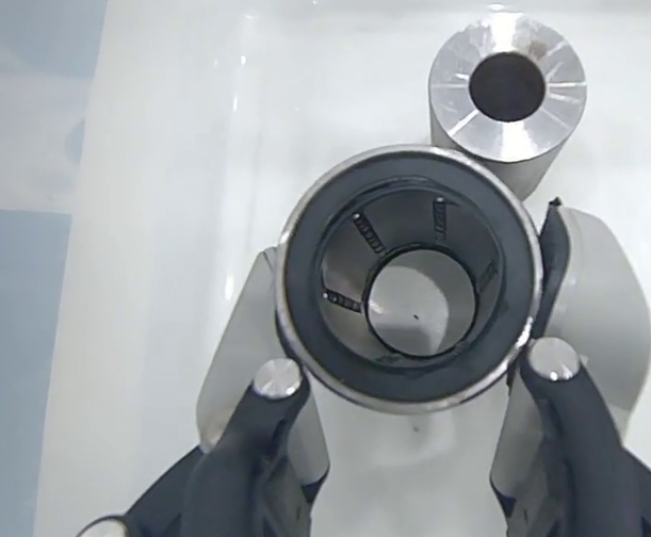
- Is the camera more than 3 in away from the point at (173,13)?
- Yes
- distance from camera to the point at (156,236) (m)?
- It's 0.179 m away.
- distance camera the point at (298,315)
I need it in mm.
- Its depth is about 105 mm.
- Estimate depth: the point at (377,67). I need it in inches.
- Close to 6.9 in.
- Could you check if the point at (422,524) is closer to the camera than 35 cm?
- Yes
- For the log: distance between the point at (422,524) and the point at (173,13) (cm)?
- approx 17.5 cm
